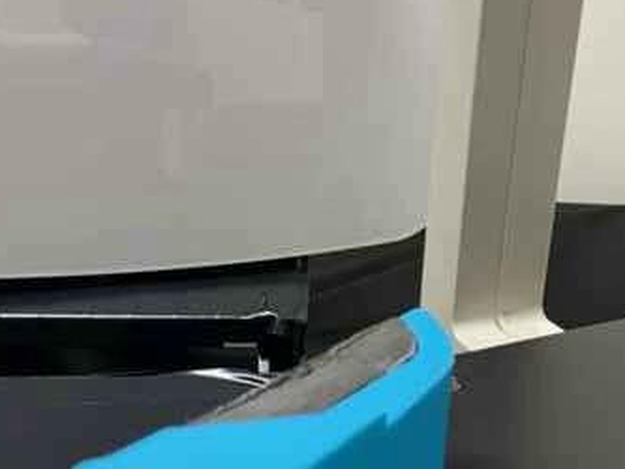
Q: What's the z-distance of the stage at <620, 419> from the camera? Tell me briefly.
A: The stage at <620, 419> sits 21.8 cm from the camera.
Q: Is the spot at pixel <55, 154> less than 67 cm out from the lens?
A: Yes
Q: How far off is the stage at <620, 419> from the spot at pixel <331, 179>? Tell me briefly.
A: The spot at pixel <331, 179> and the stage at <620, 419> are 17.7 cm apart.
